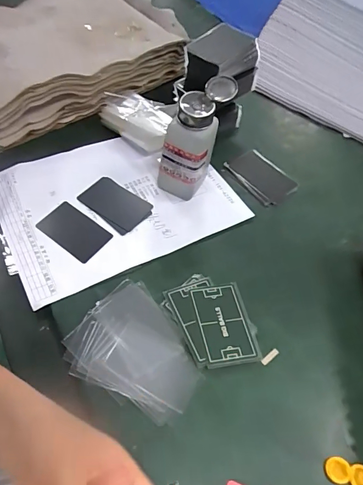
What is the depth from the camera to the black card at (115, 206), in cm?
48.8
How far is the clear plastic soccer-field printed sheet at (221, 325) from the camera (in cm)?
39.6
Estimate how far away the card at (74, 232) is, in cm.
46.5
